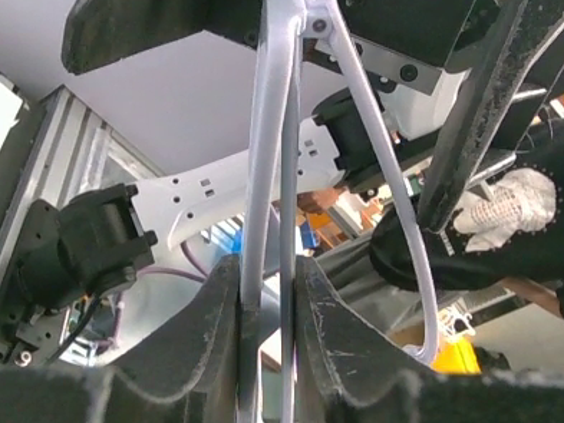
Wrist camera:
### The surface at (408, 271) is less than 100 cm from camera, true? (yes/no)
no

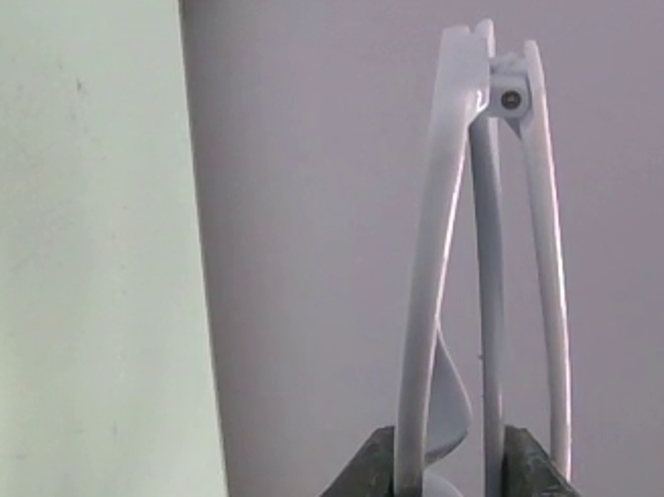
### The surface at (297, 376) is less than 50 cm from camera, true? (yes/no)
no

